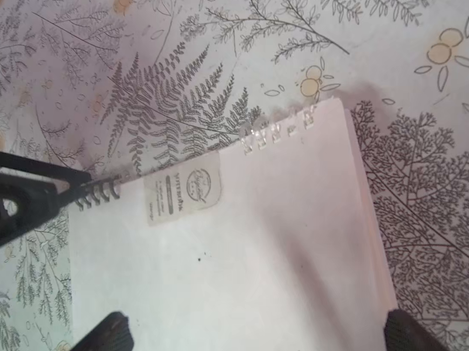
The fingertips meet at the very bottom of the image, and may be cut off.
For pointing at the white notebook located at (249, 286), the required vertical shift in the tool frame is down.
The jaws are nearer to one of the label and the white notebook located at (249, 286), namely the white notebook.
